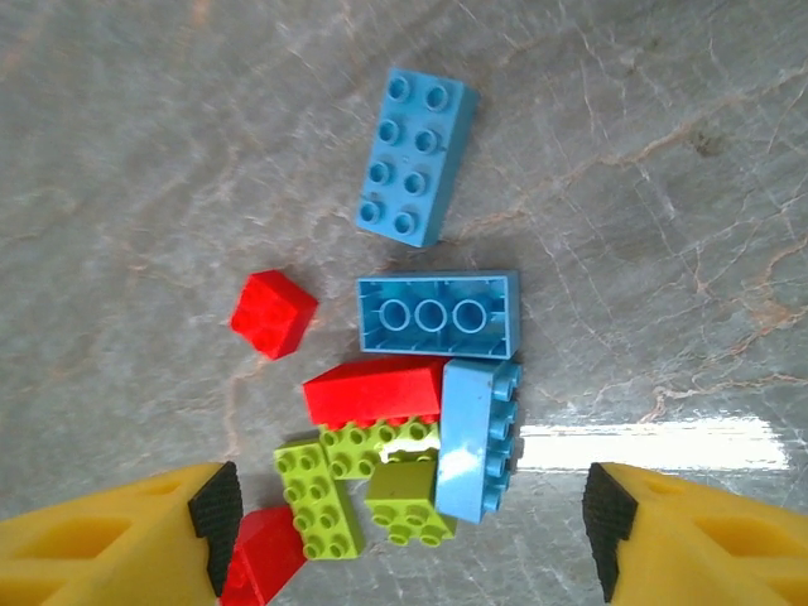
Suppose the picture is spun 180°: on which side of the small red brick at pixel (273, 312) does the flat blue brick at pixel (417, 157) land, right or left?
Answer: Left.
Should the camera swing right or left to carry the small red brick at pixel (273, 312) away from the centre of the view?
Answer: Right.
